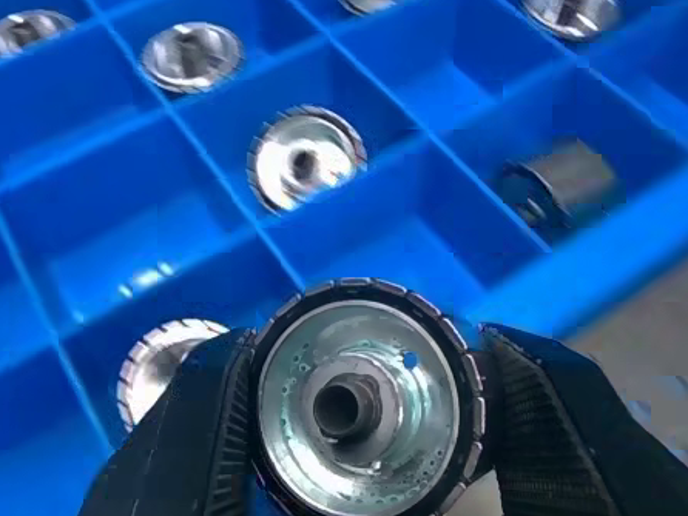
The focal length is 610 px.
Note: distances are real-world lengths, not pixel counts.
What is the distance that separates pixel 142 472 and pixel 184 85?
170mm

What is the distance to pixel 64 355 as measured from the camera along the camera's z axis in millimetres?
144

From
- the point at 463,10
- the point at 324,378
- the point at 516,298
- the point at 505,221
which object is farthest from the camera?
the point at 463,10

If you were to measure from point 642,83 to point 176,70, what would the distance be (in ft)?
0.57

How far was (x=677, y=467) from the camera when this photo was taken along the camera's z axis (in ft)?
0.22

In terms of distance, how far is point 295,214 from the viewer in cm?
17.0

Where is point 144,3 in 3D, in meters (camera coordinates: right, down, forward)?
(-0.072, -0.091, 0.214)

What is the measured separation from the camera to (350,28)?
21.1 centimetres

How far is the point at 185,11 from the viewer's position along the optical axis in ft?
0.74

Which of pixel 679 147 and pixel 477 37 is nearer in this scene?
pixel 679 147

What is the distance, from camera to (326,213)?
17.9cm

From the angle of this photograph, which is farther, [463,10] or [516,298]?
[463,10]

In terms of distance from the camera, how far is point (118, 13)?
21.1 cm

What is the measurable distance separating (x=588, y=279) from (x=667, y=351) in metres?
0.08

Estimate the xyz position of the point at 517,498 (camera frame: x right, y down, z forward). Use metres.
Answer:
(0.024, 0.034, 0.086)

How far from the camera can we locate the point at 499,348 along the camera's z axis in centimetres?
9.3

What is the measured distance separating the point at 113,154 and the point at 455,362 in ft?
0.45

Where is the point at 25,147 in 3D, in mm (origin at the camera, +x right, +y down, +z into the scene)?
(-119, -42, 218)

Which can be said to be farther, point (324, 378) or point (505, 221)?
point (505, 221)

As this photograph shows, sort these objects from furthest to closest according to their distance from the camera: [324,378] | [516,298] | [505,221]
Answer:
[505,221] → [516,298] → [324,378]

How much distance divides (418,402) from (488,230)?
0.327ft

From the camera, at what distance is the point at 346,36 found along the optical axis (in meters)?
0.21

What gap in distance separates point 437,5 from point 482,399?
18.3 cm
